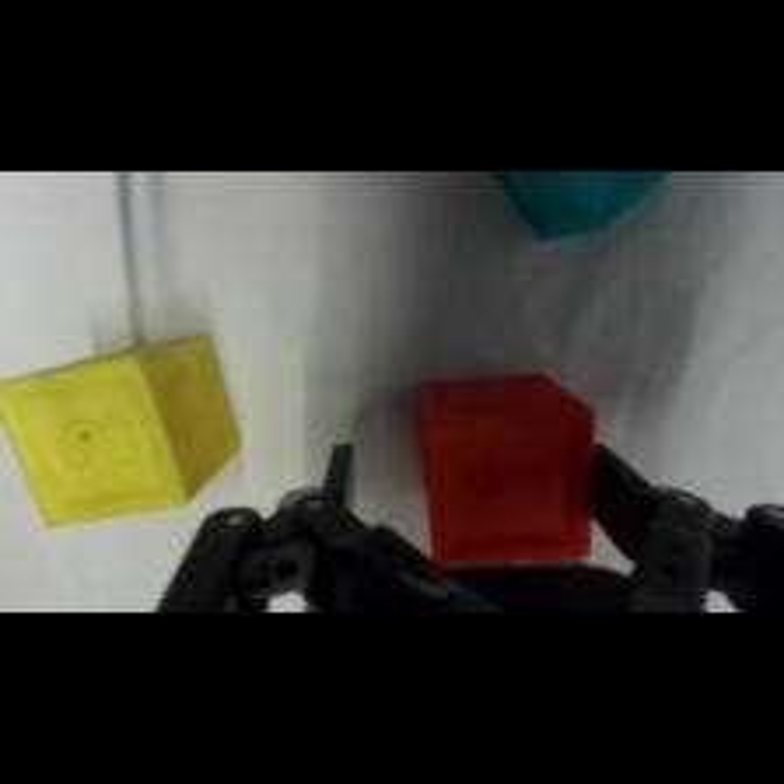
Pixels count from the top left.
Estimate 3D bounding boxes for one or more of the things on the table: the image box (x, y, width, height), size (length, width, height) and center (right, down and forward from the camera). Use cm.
1. red cube: [420, 378, 175, 189]; [5.8, 5.6, 5.1]; [4.1, 2.7, 16.9] cm

